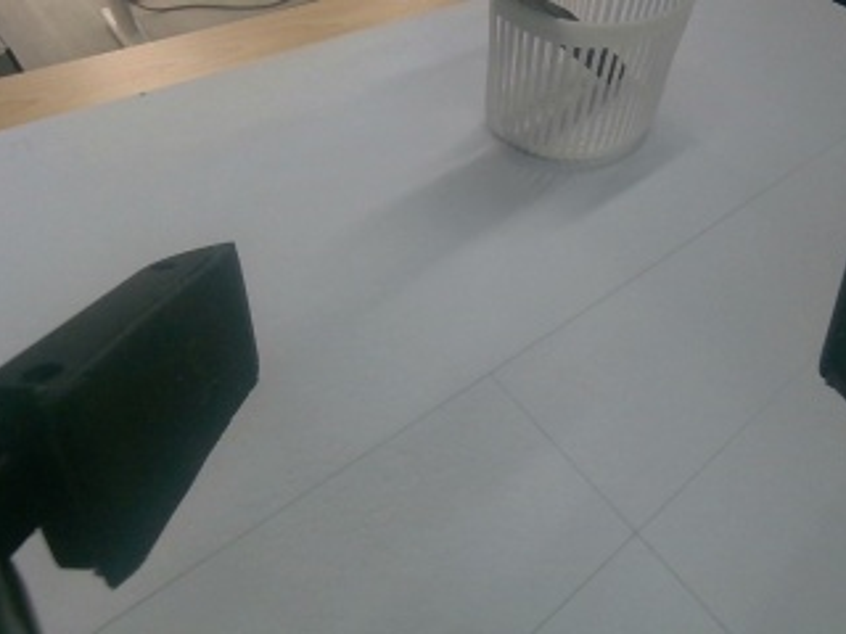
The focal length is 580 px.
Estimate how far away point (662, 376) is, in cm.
27.4
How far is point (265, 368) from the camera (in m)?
0.256
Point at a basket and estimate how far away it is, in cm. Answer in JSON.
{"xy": [588, 72], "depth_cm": 30.8}
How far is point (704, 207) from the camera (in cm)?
35.3
